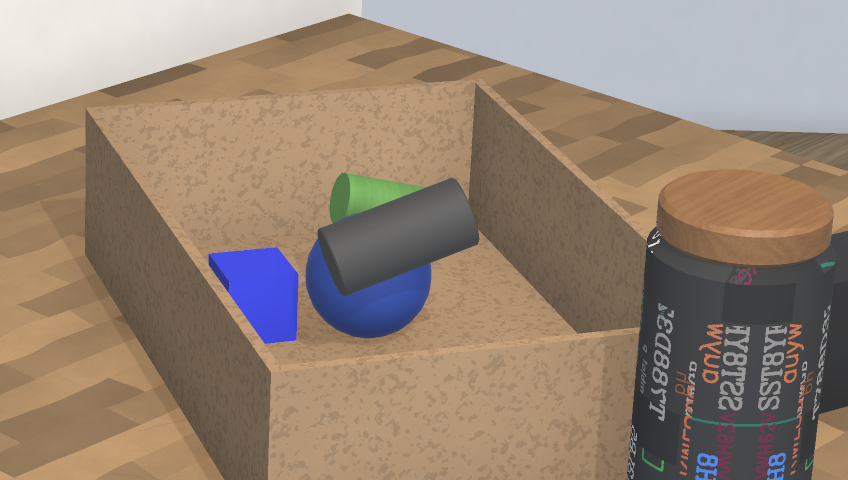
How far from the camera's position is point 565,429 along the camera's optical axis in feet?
3.690

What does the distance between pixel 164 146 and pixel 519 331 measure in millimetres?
196

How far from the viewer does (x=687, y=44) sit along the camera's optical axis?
3946 mm

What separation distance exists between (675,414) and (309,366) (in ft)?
0.461

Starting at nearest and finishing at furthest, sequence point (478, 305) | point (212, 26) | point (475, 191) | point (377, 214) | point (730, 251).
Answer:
1. point (730, 251)
2. point (377, 214)
3. point (478, 305)
4. point (475, 191)
5. point (212, 26)

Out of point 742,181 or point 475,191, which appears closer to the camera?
point 742,181

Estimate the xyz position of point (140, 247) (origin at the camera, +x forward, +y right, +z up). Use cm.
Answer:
(124.9, -12.6, -0.3)

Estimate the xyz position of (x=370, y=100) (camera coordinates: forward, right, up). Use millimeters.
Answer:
(1371, -26, 68)

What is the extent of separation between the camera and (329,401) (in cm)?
108.2

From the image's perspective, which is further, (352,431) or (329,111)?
(329,111)

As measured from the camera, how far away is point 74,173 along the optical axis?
1454mm

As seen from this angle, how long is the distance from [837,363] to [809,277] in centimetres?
18.4

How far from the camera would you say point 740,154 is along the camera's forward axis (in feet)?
5.012

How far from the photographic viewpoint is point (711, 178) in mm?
1087

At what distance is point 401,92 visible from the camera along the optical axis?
4.513ft

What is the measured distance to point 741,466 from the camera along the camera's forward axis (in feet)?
3.516

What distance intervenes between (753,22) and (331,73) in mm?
2385
